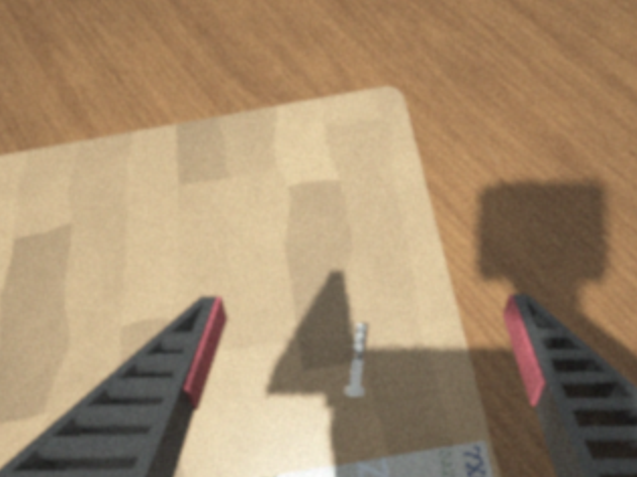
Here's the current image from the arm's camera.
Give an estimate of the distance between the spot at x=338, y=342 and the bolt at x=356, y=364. 0.6 inches.
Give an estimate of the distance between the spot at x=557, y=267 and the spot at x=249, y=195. 6.7 inches.
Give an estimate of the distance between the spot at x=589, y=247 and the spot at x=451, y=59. 5.6 inches.
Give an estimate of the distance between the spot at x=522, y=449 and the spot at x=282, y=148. 7.9 inches.
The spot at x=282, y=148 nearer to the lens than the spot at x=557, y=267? No.
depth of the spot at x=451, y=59 10.7 inches.
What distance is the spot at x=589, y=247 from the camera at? 8.5 inches.
